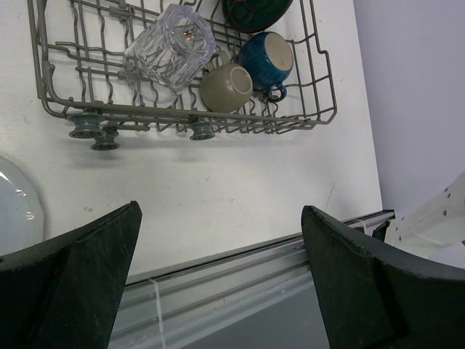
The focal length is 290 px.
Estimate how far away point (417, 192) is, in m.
0.733
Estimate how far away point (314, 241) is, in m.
0.125
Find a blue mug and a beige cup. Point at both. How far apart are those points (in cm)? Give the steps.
Blue mug: at (265, 56), depth: about 42.0 cm
Beige cup: at (227, 85), depth: about 38.2 cm
Offset across the image: about 7.9 cm
Depth offset = 42.0 - 38.2 = 3.8 cm
Distance = sqrt(offset across the image^2 + depth offset^2) = sqrt(7.9^2 + 3.8^2) = 8.8 cm
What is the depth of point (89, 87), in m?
0.320
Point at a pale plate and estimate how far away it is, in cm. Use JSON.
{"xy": [22, 214], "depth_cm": 27.7}
